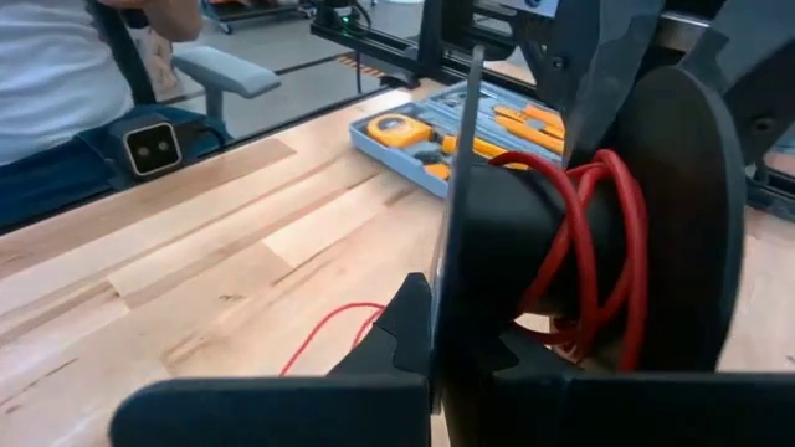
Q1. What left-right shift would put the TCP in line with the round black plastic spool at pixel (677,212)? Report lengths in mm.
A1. right: 47

